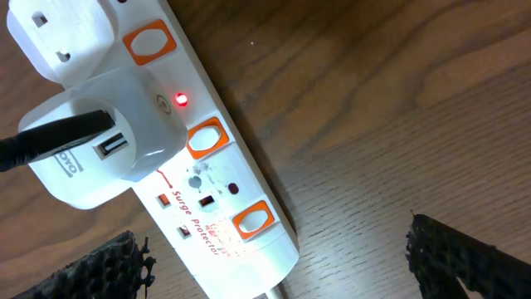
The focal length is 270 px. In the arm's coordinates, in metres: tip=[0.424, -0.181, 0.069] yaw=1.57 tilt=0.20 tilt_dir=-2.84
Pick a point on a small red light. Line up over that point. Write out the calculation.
Small red light: pixel (180, 100)
Going straight down, the gripper lands at: (271, 173)
Offset right in the picture ~ -0.047 m
Offset up in the picture ~ 0.047 m
Picture right, in the arm's axes = (cos(yaw), sin(yaw)) = (cos(1.57), sin(1.57)) = (0.001, 1.000)
Picture up, in the arm's axes = (-sin(yaw), cos(yaw)) = (-1.000, 0.001)
Move = offset right * picture right + offset up * picture up = -0.047 * (0.001, 1.000) + 0.047 * (-1.000, 0.001) = (-0.047, -0.047) m
Goal = tip + move = (0.424, -0.181) + (-0.047, -0.047) = (0.377, -0.228) m
Distance to move = sqrt((-0.047)**2 + (-0.047)**2) = 0.066 m
Lined up before the move (within 0.02 m)? 0.066 >= 0.02, so no
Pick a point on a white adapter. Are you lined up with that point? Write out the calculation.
White adapter: pixel (109, 158)
Going straight down, the gripper lands at: (271, 173)
Offset right in the picture ~ -0.066 m
Offset up in the picture ~ 0.026 m
Picture right, in the arm's axes = (cos(yaw), sin(yaw)) = (cos(1.57), sin(1.57)) = (0.001, 1.000)
Picture up, in the arm's axes = (-sin(yaw), cos(yaw)) = (-1.000, 0.001)
Move = offset right * picture right + offset up * picture up = -0.066 * (0.001, 1.000) + 0.026 * (-1.000, 0.001) = (-0.026, -0.066) m
Goal = tip + move = (0.424, -0.181) + (-0.026, -0.066) = (0.398, -0.247) m
Distance to move = sqrt((-0.026)**2 + (-0.066)**2) = 0.071 m
Lined up (within 0.02 m)? 0.071 >= 0.02, so no
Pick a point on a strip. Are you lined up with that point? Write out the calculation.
Strip: pixel (225, 191)
Going straight down, the gripper lands at: (271, 173)
Offset right in the picture ~ -0.025 m
Offset up in the picture ~ -0.003 m
Picture right, in the arm's axes = (cos(yaw), sin(yaw)) = (cos(1.57), sin(1.57)) = (0.001, 1.000)
Picture up, in the arm's axes = (-sin(yaw), cos(yaw)) = (-1.000, 0.001)
Move = offset right * picture right + offset up * picture up = -0.025 * (0.001, 1.000) + (-0.003) * (-1.000, 0.001) = (0.003, -0.025) m
Goal = tip + move = (0.424, -0.181) + (0.003, -0.025) = (0.427, -0.206) m
Distance to move = sqrt(0.003**2 + (-0.025)**2) = 0.025 m
Lined up (within 0.02 m)? 0.025 >= 0.02, so no
